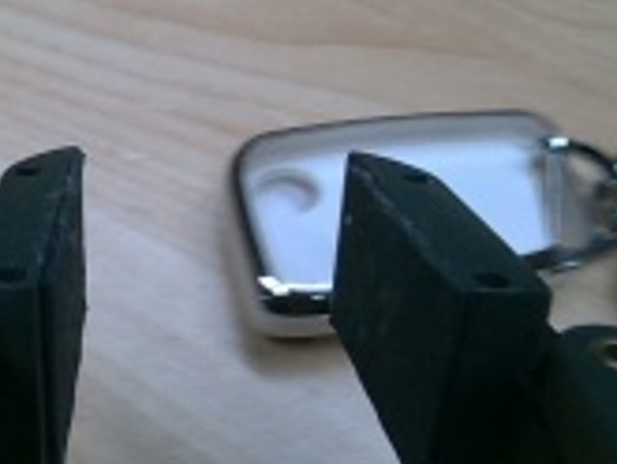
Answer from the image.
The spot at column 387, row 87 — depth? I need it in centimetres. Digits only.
19.2
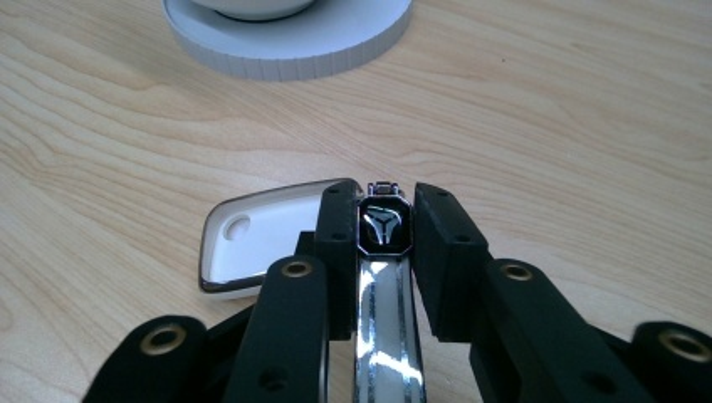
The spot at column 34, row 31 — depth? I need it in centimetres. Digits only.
23.7
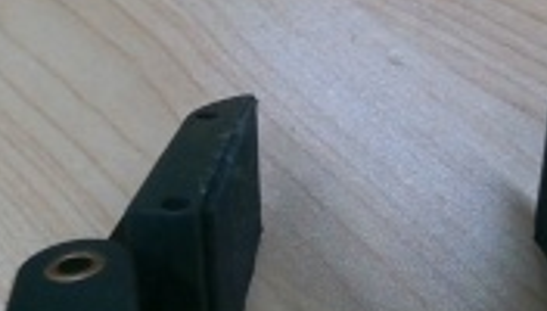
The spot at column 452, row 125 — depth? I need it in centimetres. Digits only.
11.5
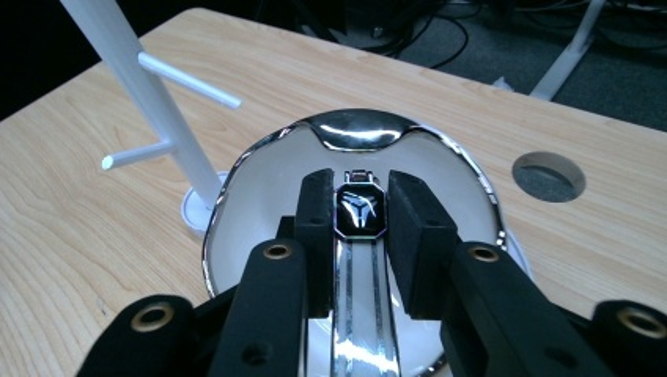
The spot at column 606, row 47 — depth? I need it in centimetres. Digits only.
132.1
